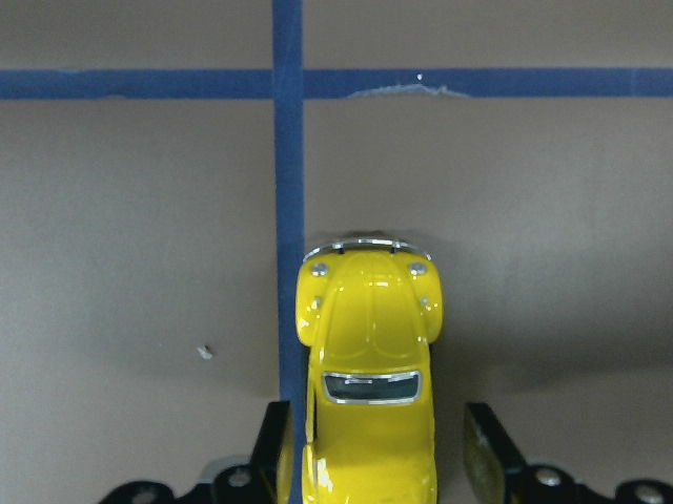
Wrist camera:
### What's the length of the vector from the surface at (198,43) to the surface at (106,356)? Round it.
0.12 m

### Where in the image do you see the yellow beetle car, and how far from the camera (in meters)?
(368,357), 0.15 m

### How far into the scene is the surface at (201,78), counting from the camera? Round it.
0.17 m

